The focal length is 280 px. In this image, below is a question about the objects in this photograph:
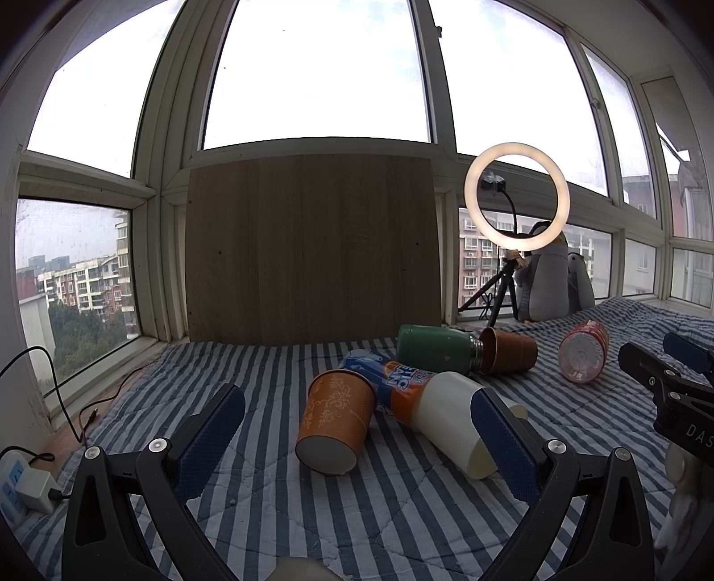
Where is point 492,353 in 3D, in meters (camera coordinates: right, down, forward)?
(0.204, 0.073, 0.379)

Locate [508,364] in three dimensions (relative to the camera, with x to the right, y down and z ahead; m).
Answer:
(0.223, 0.089, 0.360)

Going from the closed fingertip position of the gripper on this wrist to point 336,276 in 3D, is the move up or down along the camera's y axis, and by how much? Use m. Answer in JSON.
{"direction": "up", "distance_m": 0.092}

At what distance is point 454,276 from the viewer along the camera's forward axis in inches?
26.25

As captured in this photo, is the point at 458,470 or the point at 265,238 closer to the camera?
the point at 458,470

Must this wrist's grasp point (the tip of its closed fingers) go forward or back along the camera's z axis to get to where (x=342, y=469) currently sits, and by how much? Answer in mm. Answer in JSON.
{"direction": "forward", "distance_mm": 76}

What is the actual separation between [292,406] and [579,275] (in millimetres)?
892

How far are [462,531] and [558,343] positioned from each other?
0.487m

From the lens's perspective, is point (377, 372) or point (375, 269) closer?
point (377, 372)

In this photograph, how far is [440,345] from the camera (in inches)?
14.53

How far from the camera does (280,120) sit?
0.549 m

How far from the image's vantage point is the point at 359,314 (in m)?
0.565

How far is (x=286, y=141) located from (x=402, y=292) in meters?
0.438

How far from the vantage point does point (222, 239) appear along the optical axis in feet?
1.695

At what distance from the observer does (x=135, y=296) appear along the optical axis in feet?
1.652

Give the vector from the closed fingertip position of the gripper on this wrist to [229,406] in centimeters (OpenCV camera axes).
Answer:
(-5.1, 0.5, -3.6)

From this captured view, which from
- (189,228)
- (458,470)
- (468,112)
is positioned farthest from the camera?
(468,112)

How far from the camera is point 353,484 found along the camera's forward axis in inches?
7.78

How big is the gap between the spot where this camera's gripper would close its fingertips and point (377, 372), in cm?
17.2

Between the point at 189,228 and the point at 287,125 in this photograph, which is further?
the point at 287,125

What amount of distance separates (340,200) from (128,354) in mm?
566

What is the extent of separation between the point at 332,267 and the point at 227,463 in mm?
415

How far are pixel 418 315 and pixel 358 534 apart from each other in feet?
1.560

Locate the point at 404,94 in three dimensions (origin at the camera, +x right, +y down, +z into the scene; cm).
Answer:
(12.4, -56.6, 57.5)

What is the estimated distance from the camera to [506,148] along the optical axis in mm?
472

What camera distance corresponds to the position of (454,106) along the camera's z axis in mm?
600

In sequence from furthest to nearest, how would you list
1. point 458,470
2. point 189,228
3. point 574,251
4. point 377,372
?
point 574,251 > point 189,228 > point 377,372 > point 458,470
